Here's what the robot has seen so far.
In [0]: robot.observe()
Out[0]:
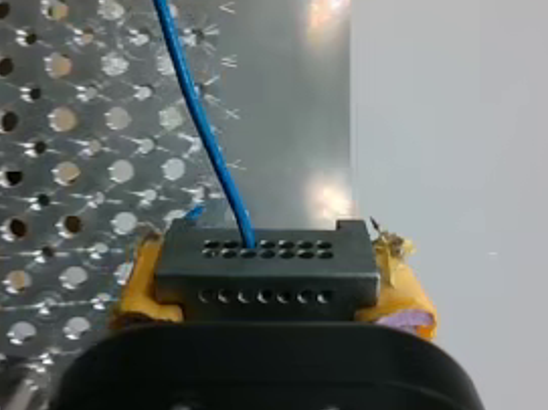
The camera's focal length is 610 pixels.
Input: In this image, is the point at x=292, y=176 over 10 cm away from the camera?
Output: Yes.
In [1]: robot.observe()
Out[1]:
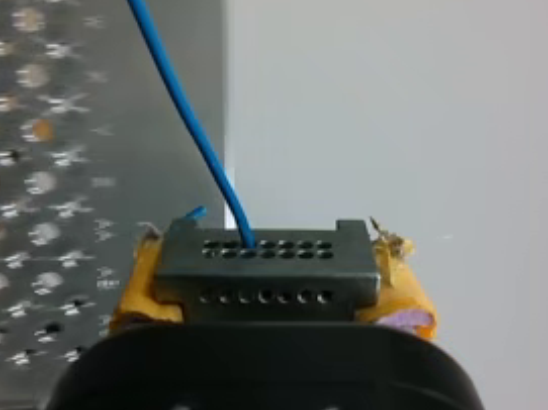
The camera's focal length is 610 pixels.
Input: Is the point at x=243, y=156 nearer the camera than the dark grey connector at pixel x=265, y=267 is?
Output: No.
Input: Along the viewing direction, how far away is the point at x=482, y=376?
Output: 31.2 cm.
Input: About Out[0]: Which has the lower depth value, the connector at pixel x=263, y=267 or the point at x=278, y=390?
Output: The point at x=278, y=390.
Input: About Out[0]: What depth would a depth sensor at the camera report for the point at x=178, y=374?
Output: 8.0 cm.
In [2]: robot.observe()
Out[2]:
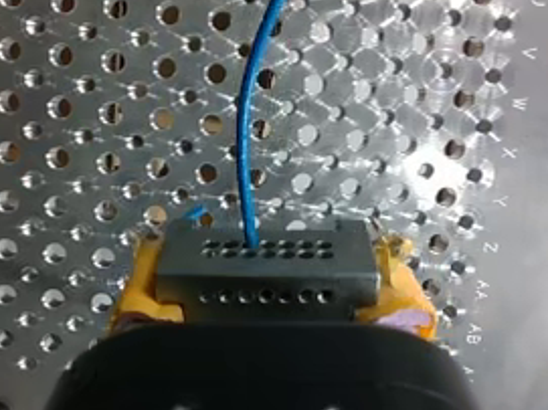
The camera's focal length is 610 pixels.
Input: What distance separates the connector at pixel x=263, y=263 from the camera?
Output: 12.1 cm.
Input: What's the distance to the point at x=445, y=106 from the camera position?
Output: 25.6 cm.
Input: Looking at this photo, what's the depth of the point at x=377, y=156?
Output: 25.6 cm.
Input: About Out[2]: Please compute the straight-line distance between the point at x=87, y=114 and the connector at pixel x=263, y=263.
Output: 15.6 cm.
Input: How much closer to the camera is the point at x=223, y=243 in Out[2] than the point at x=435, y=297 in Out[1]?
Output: 17.3 cm.
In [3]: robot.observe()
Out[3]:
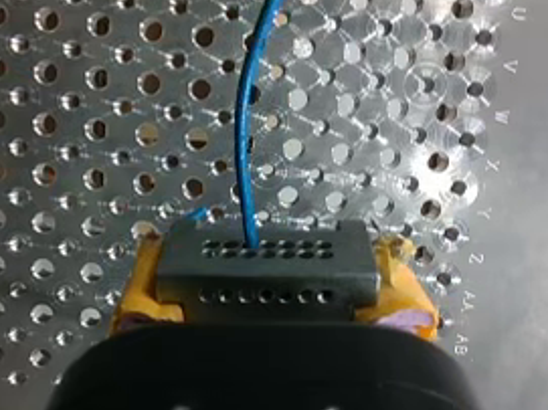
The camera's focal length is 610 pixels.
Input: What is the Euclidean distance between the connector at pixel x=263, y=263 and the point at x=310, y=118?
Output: 14.1 cm.
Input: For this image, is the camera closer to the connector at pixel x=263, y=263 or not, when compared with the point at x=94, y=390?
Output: No.
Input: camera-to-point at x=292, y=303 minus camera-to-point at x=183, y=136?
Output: -13.2 cm.
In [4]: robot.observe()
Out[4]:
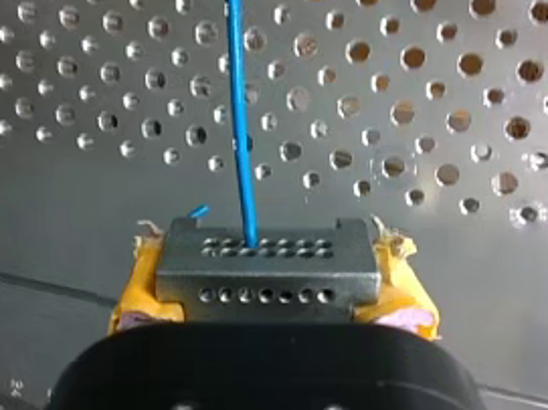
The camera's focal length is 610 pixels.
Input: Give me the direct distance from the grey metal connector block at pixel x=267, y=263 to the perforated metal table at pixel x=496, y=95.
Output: 14.0 cm.
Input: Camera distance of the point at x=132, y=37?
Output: 25.2 cm.
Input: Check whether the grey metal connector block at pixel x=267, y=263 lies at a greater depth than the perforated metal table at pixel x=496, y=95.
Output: No.
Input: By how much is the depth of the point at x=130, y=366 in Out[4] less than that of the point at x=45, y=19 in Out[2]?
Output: 16.6 cm.
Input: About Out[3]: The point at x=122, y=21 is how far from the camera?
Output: 24.7 cm.
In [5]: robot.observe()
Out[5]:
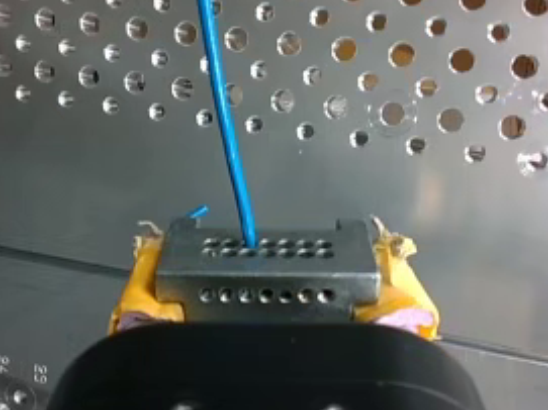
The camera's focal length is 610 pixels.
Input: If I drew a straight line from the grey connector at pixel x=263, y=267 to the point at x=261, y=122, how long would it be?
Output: 12.1 cm.
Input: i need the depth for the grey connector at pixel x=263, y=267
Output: 11.9 cm.
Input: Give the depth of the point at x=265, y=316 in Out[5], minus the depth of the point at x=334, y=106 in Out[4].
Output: -11.3 cm.
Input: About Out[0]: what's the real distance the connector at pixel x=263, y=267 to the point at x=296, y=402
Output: 4.5 cm.
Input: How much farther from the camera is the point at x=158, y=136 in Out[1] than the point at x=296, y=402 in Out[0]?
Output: 17.8 cm.
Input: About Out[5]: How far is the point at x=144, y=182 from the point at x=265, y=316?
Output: 14.0 cm.
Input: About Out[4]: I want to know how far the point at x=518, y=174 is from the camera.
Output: 22.2 cm.
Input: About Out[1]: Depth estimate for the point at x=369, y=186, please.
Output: 28.6 cm.
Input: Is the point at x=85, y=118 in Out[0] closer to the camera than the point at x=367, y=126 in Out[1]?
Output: Yes.
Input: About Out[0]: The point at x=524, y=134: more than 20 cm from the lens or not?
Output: Yes.
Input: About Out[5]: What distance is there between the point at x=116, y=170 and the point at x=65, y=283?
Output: 5.8 cm.
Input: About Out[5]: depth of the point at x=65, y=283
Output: 26.6 cm.
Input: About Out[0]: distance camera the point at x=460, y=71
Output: 28.2 cm.
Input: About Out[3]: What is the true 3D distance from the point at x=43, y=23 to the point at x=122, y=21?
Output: 3.2 cm.
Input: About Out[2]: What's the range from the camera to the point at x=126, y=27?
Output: 24.5 cm.
